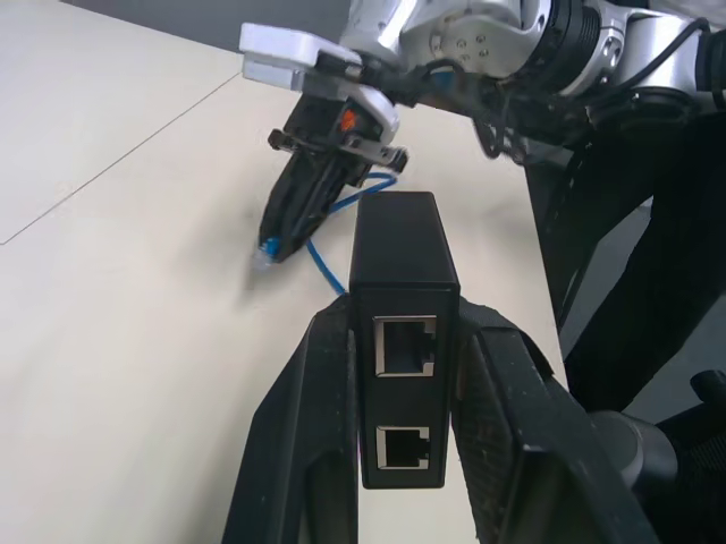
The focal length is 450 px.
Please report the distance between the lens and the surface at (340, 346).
2.9 in.
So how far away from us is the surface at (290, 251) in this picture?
10.8 in.
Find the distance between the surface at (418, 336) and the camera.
3.2 in.
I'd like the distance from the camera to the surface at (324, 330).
3.1 in.
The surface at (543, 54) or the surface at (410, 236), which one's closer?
The surface at (410, 236).
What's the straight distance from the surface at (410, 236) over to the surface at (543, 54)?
9.7 in.
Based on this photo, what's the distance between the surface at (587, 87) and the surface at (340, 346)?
12.0 in.
